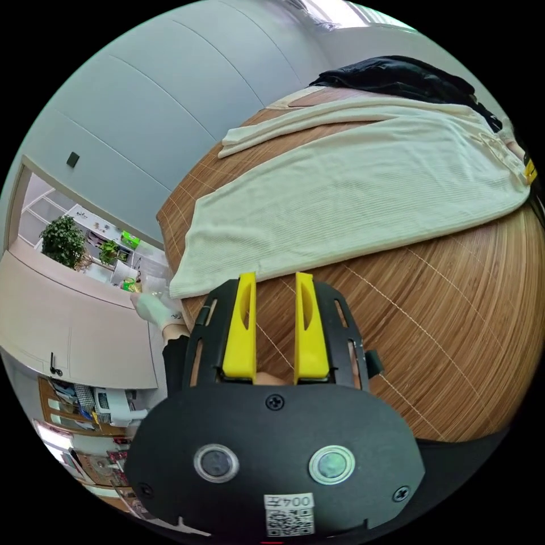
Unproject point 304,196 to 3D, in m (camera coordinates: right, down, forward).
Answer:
(0.058, -0.163, 0.293)

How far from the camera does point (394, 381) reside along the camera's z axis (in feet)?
0.483

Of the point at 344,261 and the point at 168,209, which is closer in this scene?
the point at 344,261

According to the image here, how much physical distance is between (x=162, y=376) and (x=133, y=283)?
168.9 cm

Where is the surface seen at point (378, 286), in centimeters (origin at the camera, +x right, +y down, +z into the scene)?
(14.3, 1.2, 19.6)

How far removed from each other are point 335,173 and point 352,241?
6.65 inches

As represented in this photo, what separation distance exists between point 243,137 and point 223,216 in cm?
47.8

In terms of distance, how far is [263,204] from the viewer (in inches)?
13.02

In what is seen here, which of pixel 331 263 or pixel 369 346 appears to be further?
pixel 331 263

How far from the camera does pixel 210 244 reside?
0.357 metres

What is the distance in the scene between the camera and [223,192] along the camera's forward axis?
16.26 inches

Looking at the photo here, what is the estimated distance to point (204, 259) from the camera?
1.149ft

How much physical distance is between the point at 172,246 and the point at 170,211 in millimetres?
260

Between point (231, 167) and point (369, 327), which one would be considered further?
point (231, 167)

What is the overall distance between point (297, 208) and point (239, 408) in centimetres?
30.9

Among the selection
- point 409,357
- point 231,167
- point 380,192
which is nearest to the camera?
point 409,357

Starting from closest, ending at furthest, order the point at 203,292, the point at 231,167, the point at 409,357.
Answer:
the point at 409,357, the point at 203,292, the point at 231,167

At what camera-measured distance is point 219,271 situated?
316 mm

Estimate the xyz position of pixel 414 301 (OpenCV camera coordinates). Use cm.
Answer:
(18.9, 3.2, 16.8)

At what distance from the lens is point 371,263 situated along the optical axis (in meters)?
0.210

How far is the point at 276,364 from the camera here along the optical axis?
0.227 meters

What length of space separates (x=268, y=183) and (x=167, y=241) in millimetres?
425

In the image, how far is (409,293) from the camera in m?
0.174
